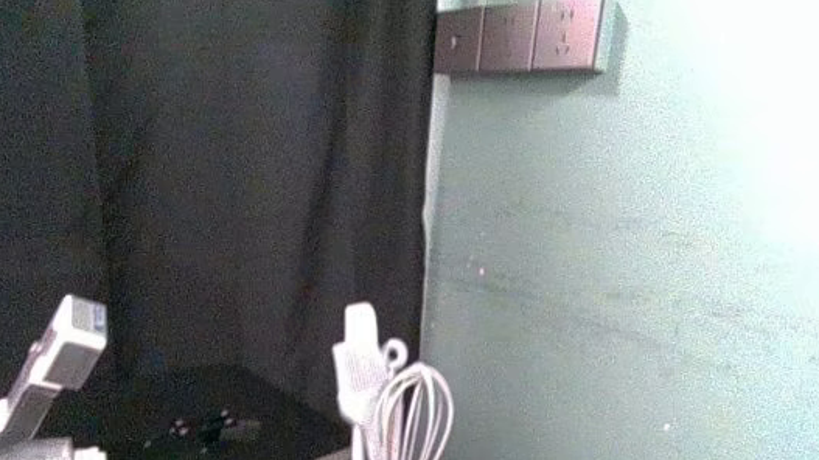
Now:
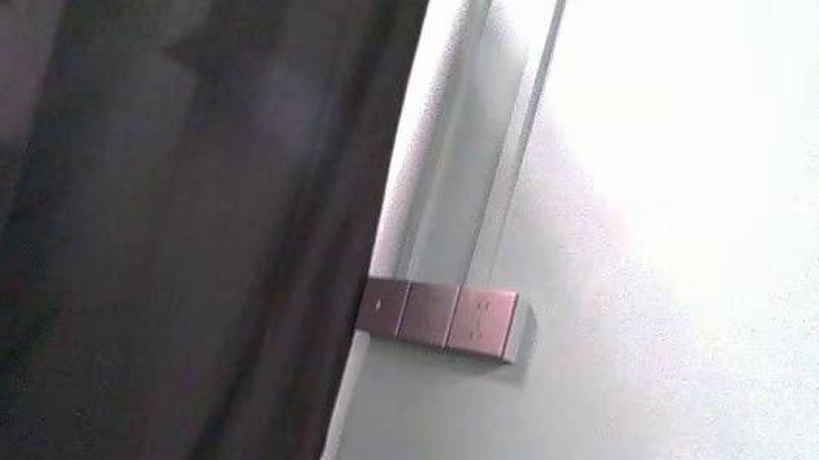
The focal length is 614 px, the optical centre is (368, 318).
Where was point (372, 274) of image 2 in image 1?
[441, 8]
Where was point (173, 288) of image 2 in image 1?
[251, 67]
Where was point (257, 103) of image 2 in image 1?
out of view
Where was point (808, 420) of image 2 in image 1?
out of view
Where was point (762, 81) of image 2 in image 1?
out of view
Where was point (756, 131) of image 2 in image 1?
out of view
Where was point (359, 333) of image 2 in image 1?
[438, 76]
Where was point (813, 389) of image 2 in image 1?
out of view
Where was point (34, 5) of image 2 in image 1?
out of view
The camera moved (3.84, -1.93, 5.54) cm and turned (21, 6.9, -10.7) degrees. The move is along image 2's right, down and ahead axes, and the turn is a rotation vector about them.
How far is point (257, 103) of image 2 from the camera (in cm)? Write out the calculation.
In image 1: out of view, so can't triangulate
Depth by eye ≈ 84.4 cm
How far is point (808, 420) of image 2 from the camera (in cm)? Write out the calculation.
In image 1: out of view, so can't triangulate
Depth by eye ≈ 58.3 cm
